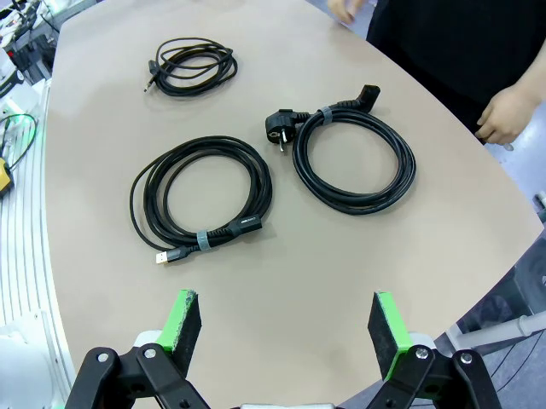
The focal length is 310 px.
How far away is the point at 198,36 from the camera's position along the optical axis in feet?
1.736

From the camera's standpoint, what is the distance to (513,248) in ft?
0.965

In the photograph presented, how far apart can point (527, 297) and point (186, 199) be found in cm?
96.8

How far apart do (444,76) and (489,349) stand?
1039mm

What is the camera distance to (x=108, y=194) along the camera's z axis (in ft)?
1.202

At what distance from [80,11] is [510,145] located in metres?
2.710

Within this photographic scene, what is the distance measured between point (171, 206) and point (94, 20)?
2.454ft

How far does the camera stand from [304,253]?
31.4 cm

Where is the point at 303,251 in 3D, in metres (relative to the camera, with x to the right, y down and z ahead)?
(0.030, 0.042, 0.315)

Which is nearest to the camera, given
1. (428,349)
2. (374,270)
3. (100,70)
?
(428,349)

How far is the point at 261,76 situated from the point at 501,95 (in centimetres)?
39.0

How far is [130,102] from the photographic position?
0.450 metres

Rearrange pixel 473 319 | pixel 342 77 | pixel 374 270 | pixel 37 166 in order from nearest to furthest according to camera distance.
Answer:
pixel 374 270, pixel 342 77, pixel 37 166, pixel 473 319

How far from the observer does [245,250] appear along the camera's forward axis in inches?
12.63

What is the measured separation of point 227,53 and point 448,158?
0.379m

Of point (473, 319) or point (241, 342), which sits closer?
point (241, 342)

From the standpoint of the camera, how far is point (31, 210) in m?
0.548

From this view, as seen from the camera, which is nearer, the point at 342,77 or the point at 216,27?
the point at 342,77

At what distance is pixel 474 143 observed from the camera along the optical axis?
36.8cm

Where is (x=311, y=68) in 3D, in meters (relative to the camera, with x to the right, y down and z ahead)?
(0.060, -0.226, 0.451)

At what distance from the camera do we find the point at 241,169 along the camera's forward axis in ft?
1.208

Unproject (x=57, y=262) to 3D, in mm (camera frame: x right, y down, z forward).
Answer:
(-279, 67, 325)

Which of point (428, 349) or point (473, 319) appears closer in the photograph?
point (428, 349)
